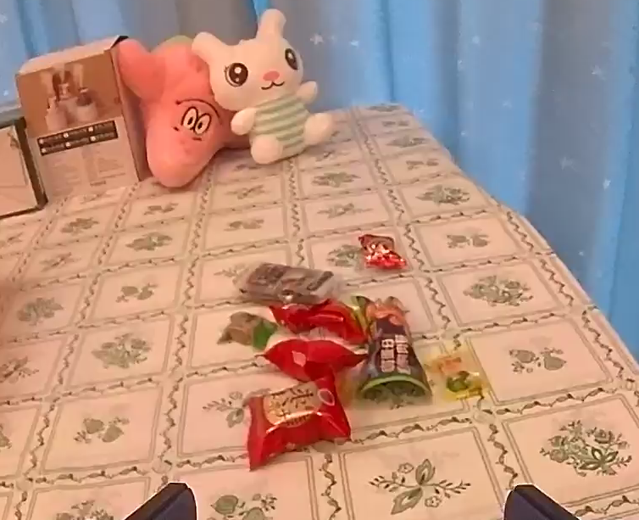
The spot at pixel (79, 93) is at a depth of 75 cm.
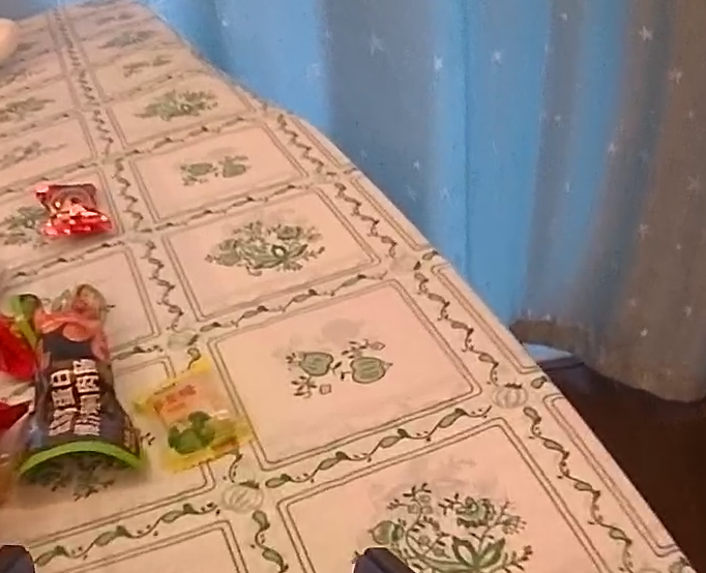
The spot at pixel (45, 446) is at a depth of 24 cm.
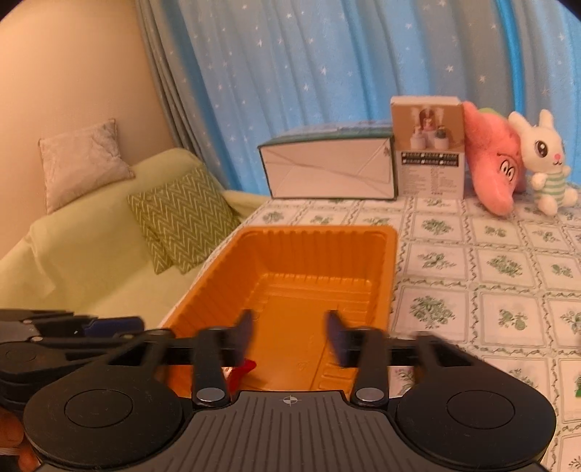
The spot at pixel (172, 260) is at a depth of 111 cm.
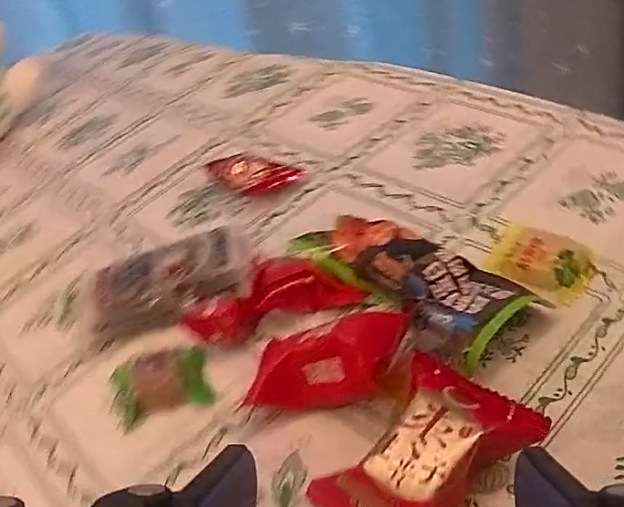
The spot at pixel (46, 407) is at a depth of 28 cm.
